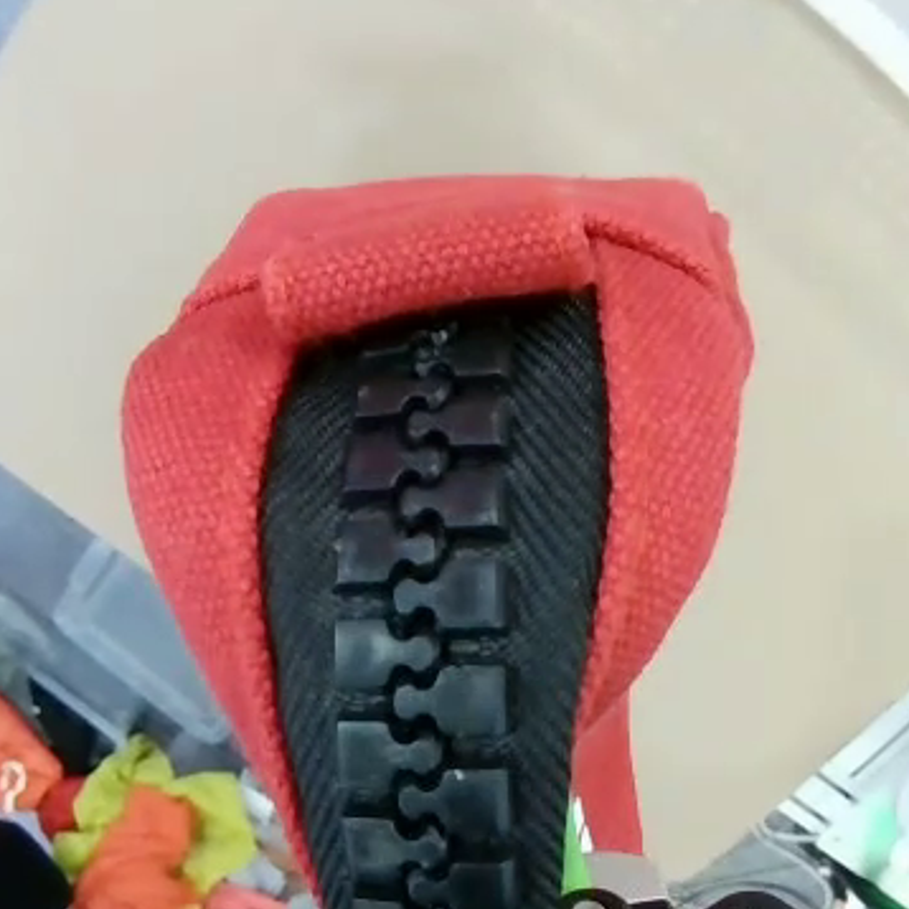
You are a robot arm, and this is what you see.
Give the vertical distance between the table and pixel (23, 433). About 0.0 inches.
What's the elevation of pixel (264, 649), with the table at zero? About 14.2 inches.
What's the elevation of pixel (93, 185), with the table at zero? About 0.0 inches.
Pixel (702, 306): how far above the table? About 13.2 inches.
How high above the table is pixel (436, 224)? About 13.5 inches.
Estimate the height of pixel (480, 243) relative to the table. About 13.5 inches.
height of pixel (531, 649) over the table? About 14.4 inches.
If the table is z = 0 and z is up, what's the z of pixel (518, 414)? About 13.9 inches.
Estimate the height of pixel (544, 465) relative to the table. About 14.0 inches.
